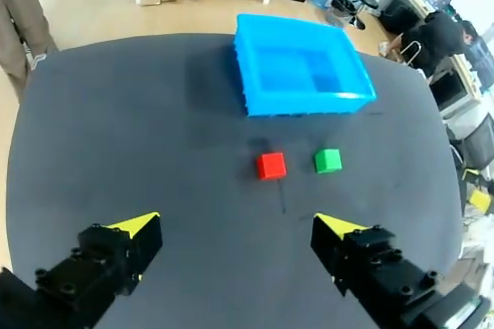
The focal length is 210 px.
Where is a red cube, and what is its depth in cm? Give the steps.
Location: (271, 167)
Endpoints: (257, 167), (284, 164)
Size in pixels = √((284 - 257)² + (167 - 164)²) = 27 px
Physical size ≈ 3.6 cm
Distance = focal length × physical size / size in pixels = 210 × 3.6 / 27 = 28.0 cm
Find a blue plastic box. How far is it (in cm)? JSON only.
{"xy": [300, 66], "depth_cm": 37.4}
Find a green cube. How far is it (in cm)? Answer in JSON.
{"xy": [327, 160], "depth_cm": 28.7}
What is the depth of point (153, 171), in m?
0.268
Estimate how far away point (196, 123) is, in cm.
30.3
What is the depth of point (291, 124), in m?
0.329
